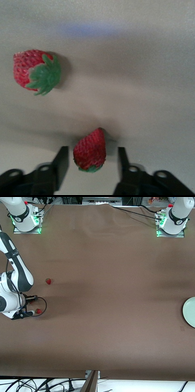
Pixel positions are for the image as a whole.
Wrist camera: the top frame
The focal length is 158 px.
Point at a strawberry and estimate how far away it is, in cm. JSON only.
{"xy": [90, 151], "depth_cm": 13.6}
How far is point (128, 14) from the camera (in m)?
0.107
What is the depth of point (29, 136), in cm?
16.2
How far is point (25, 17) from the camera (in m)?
0.112
